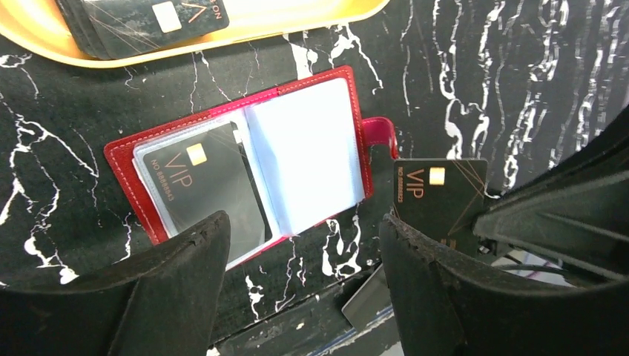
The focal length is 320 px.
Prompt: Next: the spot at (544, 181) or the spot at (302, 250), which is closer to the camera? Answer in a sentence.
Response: The nearer one is the spot at (544, 181).

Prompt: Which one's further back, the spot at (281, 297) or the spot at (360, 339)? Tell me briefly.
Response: The spot at (360, 339).

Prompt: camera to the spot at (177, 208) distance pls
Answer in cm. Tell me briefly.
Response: 18.1 cm, roughly.

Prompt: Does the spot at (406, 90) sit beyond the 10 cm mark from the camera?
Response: Yes.

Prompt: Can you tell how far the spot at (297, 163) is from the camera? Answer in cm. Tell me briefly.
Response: Approximately 21.3 cm.

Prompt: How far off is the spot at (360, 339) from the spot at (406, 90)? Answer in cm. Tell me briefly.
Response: About 24.0 cm.

